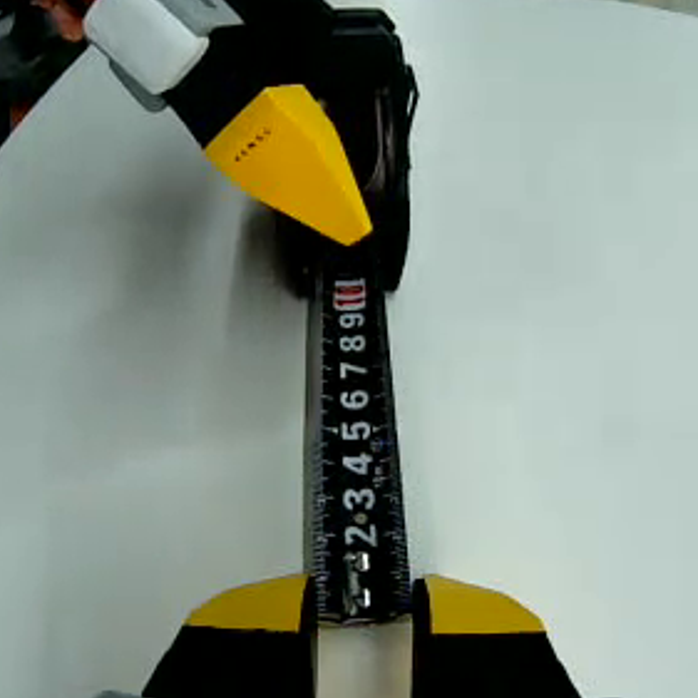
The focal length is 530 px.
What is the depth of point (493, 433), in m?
0.151
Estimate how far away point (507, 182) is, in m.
0.226
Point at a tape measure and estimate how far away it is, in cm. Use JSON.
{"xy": [356, 560], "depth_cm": 11.2}
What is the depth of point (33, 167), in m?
0.271
